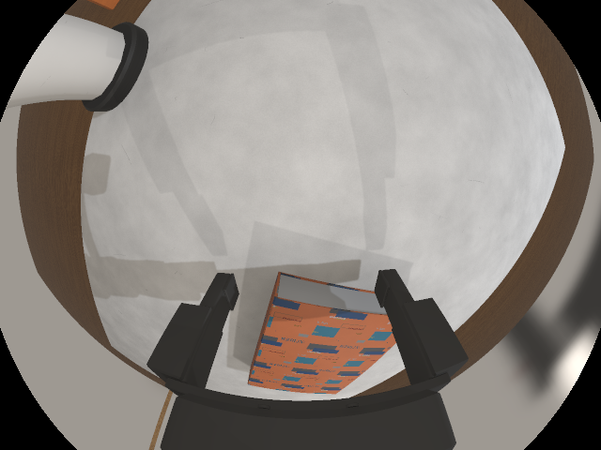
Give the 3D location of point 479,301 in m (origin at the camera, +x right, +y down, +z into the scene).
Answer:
(0.269, 0.115, 0.194)

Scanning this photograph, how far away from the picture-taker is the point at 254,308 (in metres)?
0.181

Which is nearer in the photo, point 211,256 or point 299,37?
point 299,37

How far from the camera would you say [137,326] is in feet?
0.717

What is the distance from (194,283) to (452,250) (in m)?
0.259

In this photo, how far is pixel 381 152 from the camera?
0.406 ft

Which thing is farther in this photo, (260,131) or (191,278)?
(191,278)

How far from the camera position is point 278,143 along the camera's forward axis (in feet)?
0.402

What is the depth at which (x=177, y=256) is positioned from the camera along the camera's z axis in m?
0.158

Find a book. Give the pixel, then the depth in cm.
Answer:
[318, 337], 15.3 cm

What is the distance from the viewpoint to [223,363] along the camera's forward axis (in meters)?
0.237

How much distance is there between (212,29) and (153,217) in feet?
0.541

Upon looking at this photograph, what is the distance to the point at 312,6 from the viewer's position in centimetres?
7.8

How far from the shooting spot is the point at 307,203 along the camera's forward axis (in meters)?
0.139

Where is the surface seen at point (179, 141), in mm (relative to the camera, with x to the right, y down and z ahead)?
(-90, -63, 119)

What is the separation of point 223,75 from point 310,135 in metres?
0.077

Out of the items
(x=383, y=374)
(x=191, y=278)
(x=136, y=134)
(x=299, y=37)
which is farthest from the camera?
(x=383, y=374)

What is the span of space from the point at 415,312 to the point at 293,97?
153 mm
